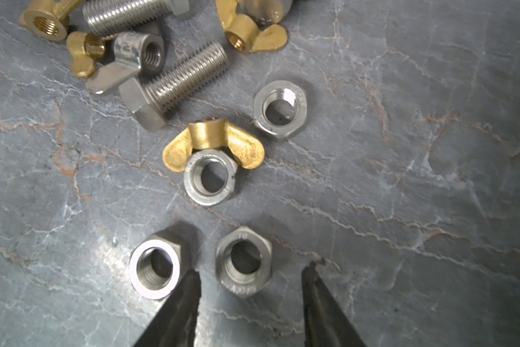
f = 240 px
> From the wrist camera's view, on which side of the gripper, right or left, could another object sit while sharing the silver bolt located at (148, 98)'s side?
Left.
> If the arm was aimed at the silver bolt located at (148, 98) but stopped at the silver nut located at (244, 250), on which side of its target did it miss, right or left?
Right.
